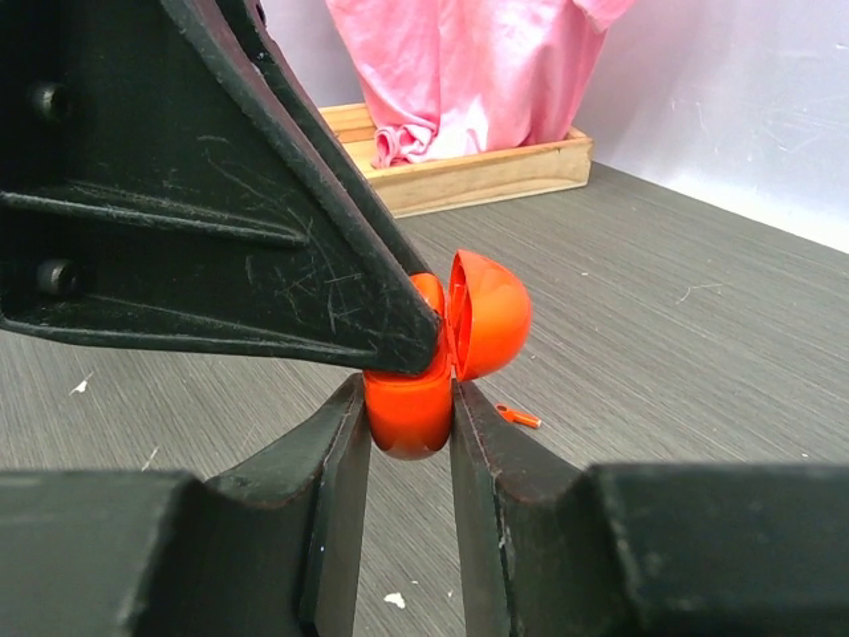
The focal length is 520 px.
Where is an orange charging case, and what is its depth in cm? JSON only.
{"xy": [484, 312], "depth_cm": 10.9}
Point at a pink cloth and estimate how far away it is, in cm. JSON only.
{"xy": [464, 76], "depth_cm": 60.6}
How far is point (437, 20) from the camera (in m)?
0.609
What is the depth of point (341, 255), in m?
0.100
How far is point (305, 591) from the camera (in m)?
0.065
